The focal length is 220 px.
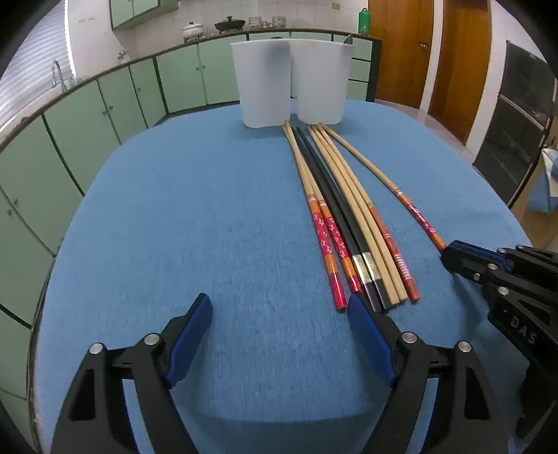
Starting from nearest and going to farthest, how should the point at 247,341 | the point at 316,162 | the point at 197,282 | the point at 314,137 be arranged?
1. the point at 247,341
2. the point at 197,282
3. the point at 316,162
4. the point at 314,137

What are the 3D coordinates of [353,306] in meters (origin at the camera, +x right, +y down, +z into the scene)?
(0.040, 0.036, 0.104)

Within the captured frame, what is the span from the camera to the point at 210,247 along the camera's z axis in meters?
0.14

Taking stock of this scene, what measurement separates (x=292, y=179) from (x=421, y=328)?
6.17 inches

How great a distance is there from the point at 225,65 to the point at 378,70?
1.40 metres

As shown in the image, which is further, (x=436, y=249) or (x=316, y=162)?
(x=316, y=162)

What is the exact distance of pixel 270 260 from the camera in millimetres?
137

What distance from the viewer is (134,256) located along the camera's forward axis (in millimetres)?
140

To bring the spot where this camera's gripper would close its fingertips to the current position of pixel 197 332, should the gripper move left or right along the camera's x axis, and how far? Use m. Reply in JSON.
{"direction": "left", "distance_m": 0.039}

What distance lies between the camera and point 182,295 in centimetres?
12.2

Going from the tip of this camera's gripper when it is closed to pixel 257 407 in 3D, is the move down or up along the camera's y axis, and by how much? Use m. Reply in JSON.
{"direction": "down", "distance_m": 0.051}

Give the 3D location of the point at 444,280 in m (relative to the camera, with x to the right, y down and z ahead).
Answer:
(0.121, 0.032, 0.119)

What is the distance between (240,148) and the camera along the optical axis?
226 mm

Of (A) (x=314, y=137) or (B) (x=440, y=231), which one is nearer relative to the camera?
(B) (x=440, y=231)

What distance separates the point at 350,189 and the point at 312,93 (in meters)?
0.15

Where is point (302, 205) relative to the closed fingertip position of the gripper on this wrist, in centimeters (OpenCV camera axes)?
(1.9, -5.9, 3.5)

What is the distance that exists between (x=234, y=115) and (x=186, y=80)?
1.96 meters

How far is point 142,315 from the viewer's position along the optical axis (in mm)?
112

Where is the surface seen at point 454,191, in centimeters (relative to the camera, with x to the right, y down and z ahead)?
(20.4, -5.4, 18.2)

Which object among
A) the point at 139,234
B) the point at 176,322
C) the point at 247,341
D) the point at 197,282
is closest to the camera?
the point at 176,322

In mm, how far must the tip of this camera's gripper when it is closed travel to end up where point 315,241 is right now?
43

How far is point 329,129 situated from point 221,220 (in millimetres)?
183

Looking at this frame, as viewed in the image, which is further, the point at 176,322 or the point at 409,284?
the point at 409,284

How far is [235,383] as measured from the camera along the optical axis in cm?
9.1

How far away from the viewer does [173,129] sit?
0.954ft

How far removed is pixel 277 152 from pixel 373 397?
0.23m

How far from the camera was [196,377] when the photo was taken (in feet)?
0.30
